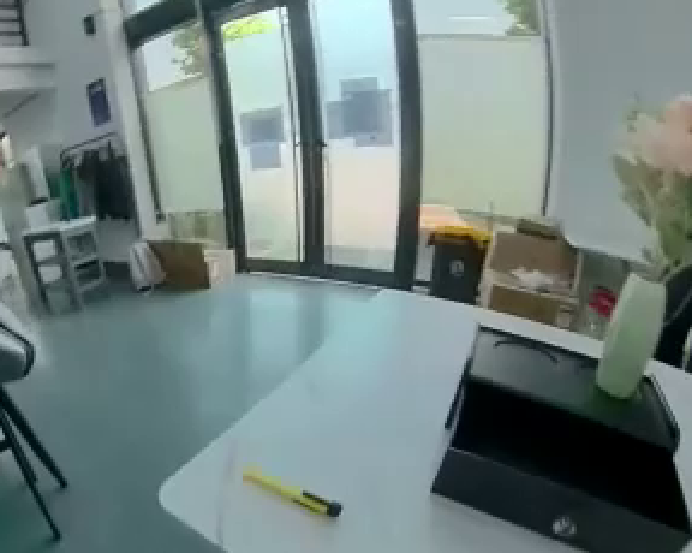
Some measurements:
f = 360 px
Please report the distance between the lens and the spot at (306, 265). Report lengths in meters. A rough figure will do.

about 3.53 meters

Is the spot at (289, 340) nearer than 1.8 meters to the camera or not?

no

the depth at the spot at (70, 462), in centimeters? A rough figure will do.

about 102 centimeters

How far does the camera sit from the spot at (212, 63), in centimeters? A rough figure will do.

about 318 centimeters

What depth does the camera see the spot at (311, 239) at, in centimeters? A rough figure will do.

about 346 centimeters

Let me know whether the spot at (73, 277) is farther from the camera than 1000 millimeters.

yes

